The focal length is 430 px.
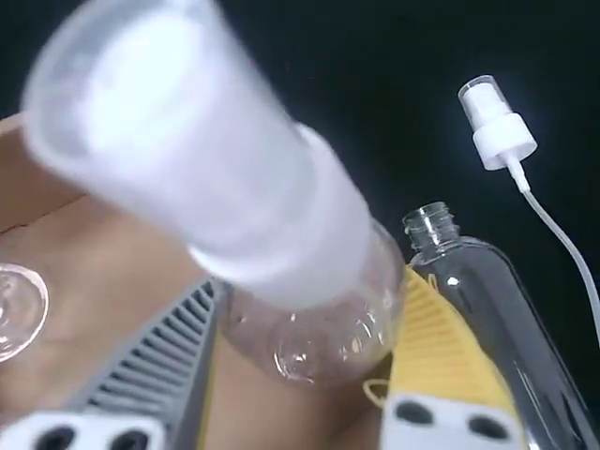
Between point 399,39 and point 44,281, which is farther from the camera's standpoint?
point 399,39

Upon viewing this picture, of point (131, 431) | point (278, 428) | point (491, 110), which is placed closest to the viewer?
point (131, 431)

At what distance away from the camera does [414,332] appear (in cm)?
10.2

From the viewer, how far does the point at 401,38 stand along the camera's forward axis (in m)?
0.238

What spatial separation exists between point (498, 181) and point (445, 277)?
8.0 centimetres

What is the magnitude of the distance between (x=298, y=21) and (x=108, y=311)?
18.0 centimetres

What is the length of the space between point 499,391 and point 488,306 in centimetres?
7.1

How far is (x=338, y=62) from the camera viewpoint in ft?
0.753

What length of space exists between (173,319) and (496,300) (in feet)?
0.359

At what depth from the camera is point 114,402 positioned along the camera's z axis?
0.081 metres

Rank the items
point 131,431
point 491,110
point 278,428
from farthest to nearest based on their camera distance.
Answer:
1. point 491,110
2. point 278,428
3. point 131,431

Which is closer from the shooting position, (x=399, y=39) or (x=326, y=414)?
(x=326, y=414)

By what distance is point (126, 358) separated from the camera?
0.298 ft

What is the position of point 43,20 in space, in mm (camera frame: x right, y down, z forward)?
(-133, -109, 232)

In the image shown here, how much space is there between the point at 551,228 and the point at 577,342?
51mm

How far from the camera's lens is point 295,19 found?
0.786ft

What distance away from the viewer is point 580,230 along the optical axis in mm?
198

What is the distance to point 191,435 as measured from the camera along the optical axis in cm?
8.4

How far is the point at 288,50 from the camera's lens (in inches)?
9.08

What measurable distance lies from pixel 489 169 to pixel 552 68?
0.086 m

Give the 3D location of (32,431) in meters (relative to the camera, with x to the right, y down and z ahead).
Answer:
(-0.043, 0.035, 0.071)

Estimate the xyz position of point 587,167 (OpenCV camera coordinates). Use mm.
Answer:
(148, -26, 211)
